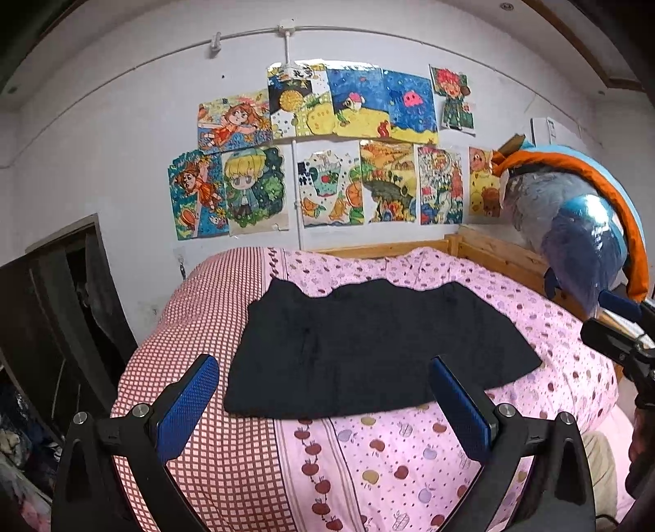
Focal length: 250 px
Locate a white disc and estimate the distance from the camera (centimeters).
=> can't see any white disc
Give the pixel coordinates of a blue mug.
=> not in frame
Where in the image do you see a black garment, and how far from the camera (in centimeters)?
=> (x=369, y=348), 32 centimetres
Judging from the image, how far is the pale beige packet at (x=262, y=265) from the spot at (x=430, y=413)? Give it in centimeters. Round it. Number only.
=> not found
